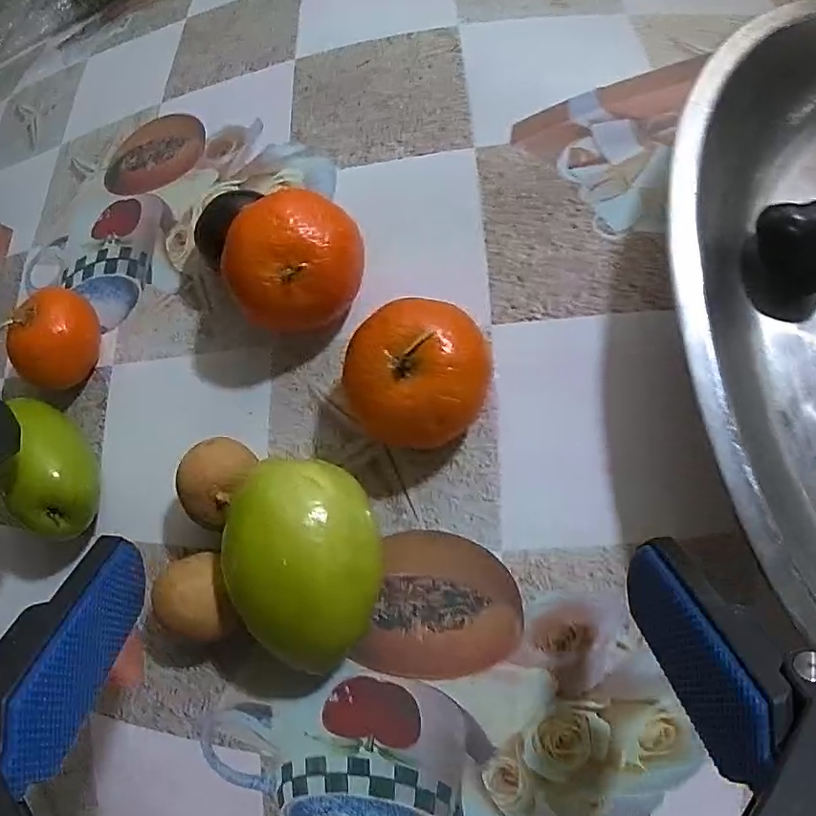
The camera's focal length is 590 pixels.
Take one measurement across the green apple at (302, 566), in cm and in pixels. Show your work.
Physical size ≈ 3.7 cm
Edges: (222, 566), (382, 566)
Size in the image = 382 - 222 = 160 px
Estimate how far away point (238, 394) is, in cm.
17.8
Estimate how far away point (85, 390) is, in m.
0.197
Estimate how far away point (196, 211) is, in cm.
20.4
